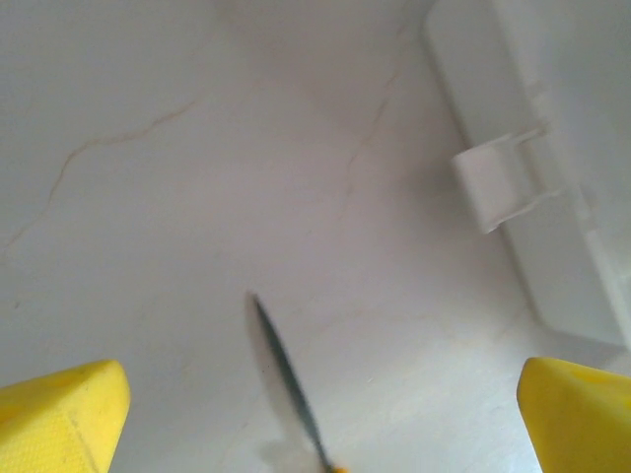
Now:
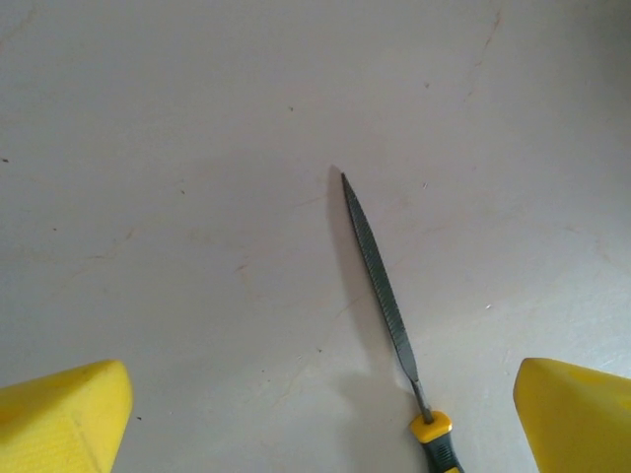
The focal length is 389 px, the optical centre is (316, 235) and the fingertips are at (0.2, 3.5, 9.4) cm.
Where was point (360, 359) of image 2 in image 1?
[276, 430]
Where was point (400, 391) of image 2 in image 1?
[308, 453]
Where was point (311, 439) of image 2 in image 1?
out of view
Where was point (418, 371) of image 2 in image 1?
[321, 435]
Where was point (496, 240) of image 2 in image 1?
[369, 330]
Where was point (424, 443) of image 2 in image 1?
out of view
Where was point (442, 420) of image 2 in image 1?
[341, 471]
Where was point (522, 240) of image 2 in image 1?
[388, 329]
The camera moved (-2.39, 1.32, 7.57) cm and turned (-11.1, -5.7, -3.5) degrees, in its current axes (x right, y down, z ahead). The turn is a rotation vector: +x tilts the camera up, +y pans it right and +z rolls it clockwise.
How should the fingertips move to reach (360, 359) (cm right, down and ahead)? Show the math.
Same point in image 1: (276, 430)
Lens distortion: small
With the camera's turn undone = (276, 430) rotated by (11.1, 5.7, 3.5) degrees = (308, 341)
Shift in x = 308 - 360 = -52 px
Pixels from centre = 308 - 316 = -8 px
Depth = (focal length · move right - pixels from centre · move ahead) / shift = (389 · (-2.39) - (-8) · 7.57) / (-52) = (-929.71 - (-60.56)) / (-52) = -869.15 / (-52) = 16.7 cm
Right of the camera = (x - centre x) · depth / focal length = (360 - 316) · 16.7 / 389 = 1.9 cm
Down from the camera = (y - centre y) · depth / focal length = (359 - 235) · 16.7 / 389 = 5.3 cm
Offset = (right, down, depth) - fingertips = (1.9, 5.3, 16.7) - (0.2, 3.5, 9.4) = (1.7, 1.8, 7.3) cm
Between the fingers? no
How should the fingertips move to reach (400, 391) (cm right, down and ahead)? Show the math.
Same point in image 1: (308, 453)
Lens distortion: small
With the camera's turn undone = (308, 453) rotated by (11.1, 5.7, 3.5) degrees = (336, 363)
Shift in x = 336 - 400 = -64 px
Pixels from centre = 336 - 316 = 20 px
Depth = (focal length · move right - pixels from centre · move ahead) / shift = (389 · (-2.39) - 20 · 7.57) / (-64) = (-929.71 - 151.4) / (-64) = -1081.11 / (-64) = 16.9 cm
Right of the camera = (x - centre x) · depth / focal length = (400 - 316) · 16.9 / 389 = 3.6 cm
Down from the camera = (y - centre y) · depth / focal length = (391 - 235) · 16.9 / 389 = 6.8 cm
Offset = (right, down, depth) - fingertips = (3.6, 6.8, 16.9) - (0.2, 3.5, 9.4) = (3.4, 3.3, 7.5) cm
Between the fingers? no
